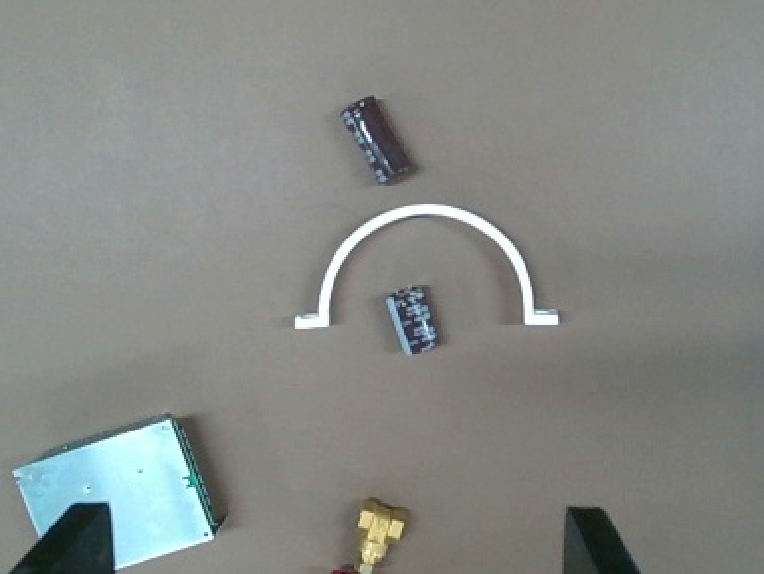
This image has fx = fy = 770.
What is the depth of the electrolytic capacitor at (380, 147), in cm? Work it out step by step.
True span ≈ 6.2 cm
Edges: (356, 104), (397, 178)
Apparent span = √((397 − 356)² + (178 − 104)²) = 85 px
Depth = focal length × true span ÷ apparent span = 770 × 6.2 ÷ 85 = 56.2 cm
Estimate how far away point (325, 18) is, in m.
0.58
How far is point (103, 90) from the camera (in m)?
0.59
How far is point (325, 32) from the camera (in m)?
0.58
